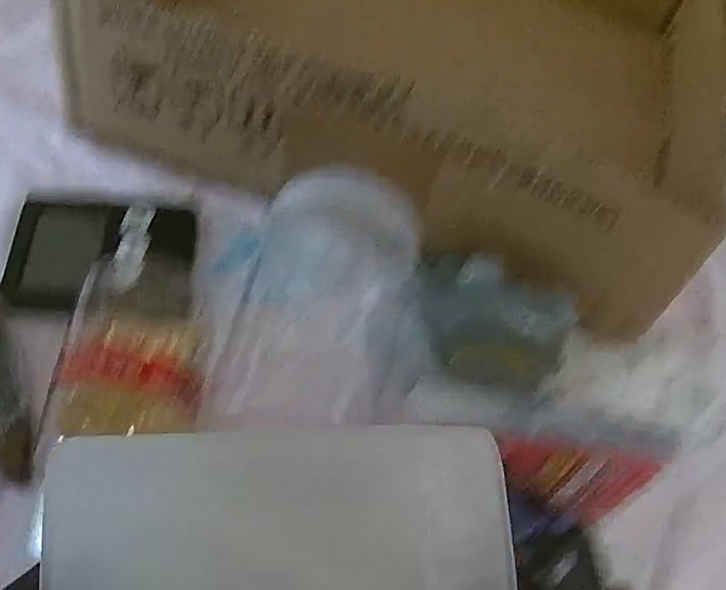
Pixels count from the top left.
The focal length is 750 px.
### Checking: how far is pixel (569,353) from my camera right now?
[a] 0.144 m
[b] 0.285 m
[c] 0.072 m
b

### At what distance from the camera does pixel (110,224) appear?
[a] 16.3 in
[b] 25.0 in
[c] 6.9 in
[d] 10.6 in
d

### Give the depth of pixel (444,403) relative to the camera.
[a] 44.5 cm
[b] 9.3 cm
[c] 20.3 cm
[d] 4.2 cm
c

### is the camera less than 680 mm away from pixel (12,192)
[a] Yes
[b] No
a

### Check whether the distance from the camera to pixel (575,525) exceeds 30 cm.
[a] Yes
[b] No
b

